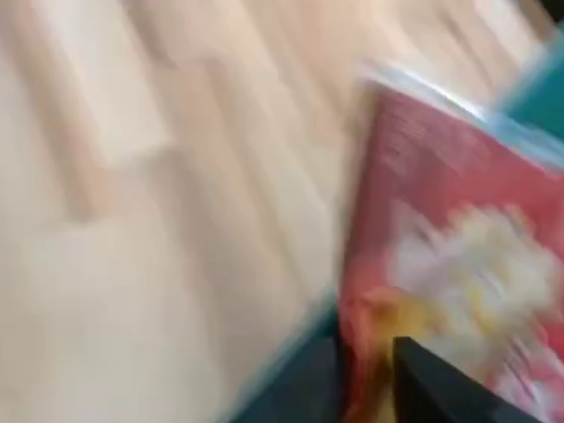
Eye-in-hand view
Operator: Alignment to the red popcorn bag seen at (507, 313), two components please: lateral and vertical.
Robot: Right 3.5 cm, up 0.3 cm.
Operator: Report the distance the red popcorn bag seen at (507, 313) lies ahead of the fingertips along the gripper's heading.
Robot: About 1.3 cm.
